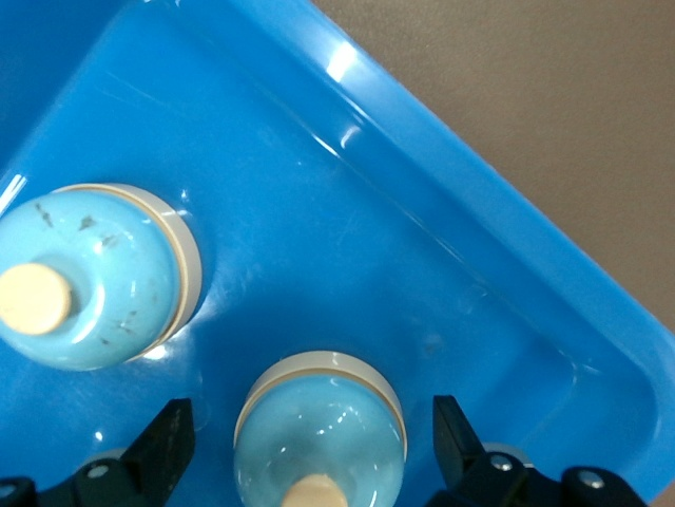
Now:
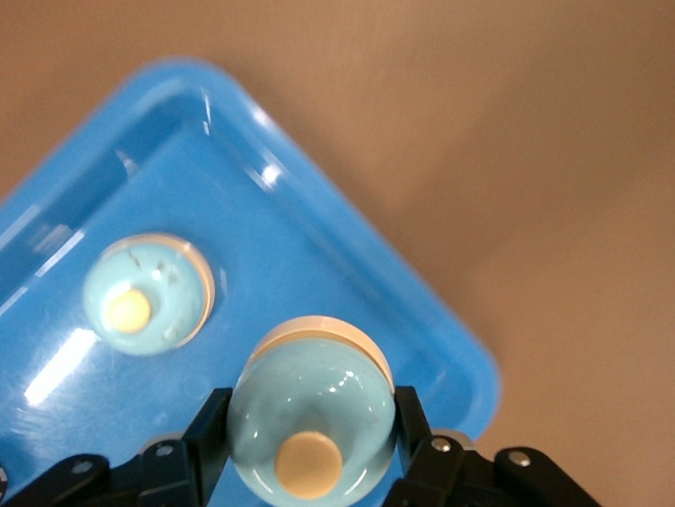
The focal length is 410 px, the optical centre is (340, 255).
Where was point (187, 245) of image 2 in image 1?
[151, 196]
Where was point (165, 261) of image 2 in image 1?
[96, 217]
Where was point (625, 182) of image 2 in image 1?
out of view
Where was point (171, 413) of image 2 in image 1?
hidden
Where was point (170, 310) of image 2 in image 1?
[109, 293]
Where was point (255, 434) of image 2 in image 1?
moved
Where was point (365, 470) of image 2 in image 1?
moved
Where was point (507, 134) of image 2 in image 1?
out of view
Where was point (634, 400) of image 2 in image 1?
out of view
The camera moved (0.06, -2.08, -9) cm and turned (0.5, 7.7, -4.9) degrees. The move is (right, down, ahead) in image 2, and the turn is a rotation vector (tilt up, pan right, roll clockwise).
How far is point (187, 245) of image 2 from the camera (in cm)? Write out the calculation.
In image 1: (151, 196)
Lens distortion: small
Corrected for the turn = (151, 196) rotated by (-0.5, -7.7, 4.9) degrees = (86, 176)
Shift in x = 86 - 187 = -101 px
Pixels from centre = 86 - 340 = -254 px
Depth = (focal length * move right - pixels from centre * move ahead) / shift = (410 * 0.06 - (-254) * (-9)) / (-101) = (24.6 - 2286) / (-101) = -2261.4 / (-101) = 22.4 cm
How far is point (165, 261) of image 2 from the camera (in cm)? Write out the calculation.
In image 1: (96, 217)
Lens distortion: small
Corrected for the turn = (96, 217) rotated by (-0.5, -7.7, 4.9) degrees = (19, 192)
Shift in x = 19 - 165 = -146 px
Pixels from centre = 19 - 340 = -321 px
Depth = (focal length * move right - pixels from centre * move ahead) / shift = (410 * 0.06 - (-321) * (-9)) / (-146) = (24.6 - 2889) / (-146) = -2864.4 / (-146) = 19.6 cm
